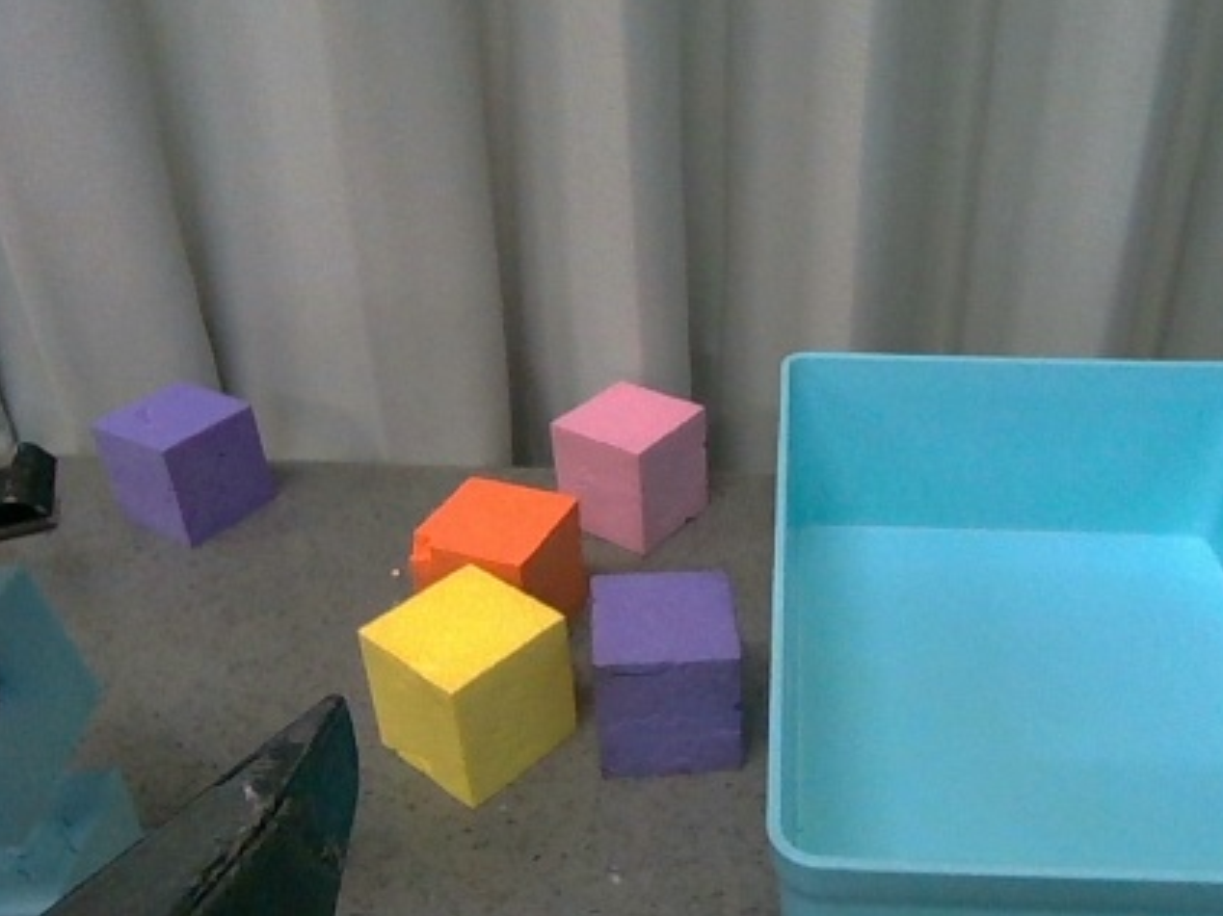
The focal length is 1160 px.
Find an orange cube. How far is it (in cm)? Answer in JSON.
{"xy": [516, 530], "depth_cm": 52.4}
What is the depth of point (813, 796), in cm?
46.2
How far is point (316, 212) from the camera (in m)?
0.64
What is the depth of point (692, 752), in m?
0.47
